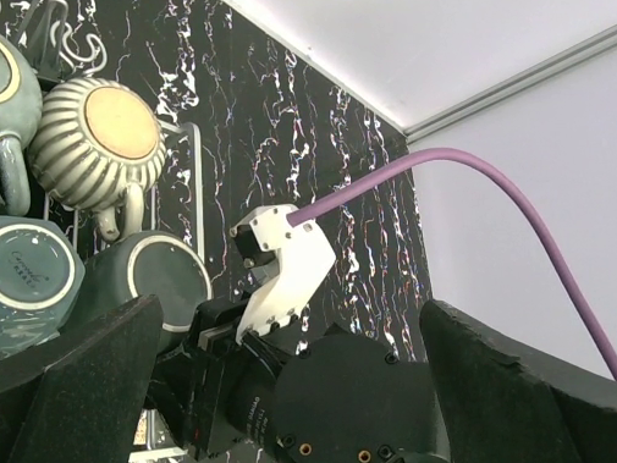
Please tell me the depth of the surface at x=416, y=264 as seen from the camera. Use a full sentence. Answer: Relative to the camera, the surface at x=416, y=264 sits at a depth of 92.5 centimetres.
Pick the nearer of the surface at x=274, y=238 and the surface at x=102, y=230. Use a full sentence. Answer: Out of the surface at x=274, y=238 and the surface at x=102, y=230, closest to the camera is the surface at x=274, y=238.
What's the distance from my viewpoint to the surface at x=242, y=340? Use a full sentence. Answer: The estimated depth of the surface at x=242, y=340 from the camera is 25.7 centimetres.
